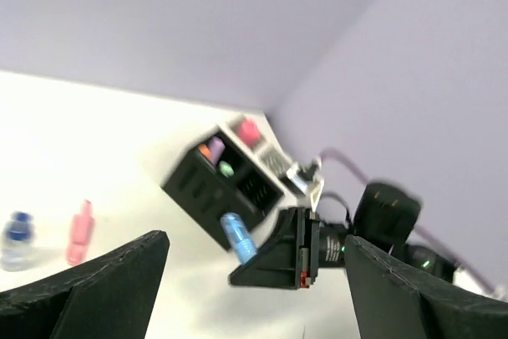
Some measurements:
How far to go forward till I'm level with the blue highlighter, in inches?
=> approx. 5.6 inches
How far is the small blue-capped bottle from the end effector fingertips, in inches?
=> approx. 14.4 inches
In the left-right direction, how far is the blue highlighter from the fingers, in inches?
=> 1.2 inches left
